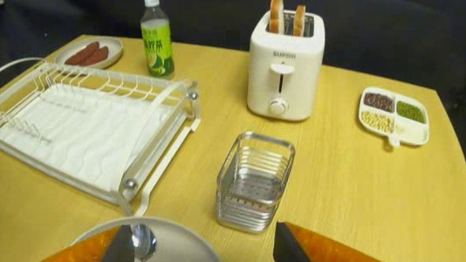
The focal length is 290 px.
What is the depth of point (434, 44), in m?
0.592
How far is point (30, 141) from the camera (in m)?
0.459
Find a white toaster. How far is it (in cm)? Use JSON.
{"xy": [285, 56], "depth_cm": 41.3}
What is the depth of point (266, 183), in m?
0.360
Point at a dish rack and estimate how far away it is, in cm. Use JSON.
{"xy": [87, 121], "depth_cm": 49.6}
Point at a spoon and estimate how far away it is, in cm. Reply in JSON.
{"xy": [141, 232], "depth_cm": 30.2}
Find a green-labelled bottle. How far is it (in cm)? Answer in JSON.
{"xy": [153, 23], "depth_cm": 53.8}
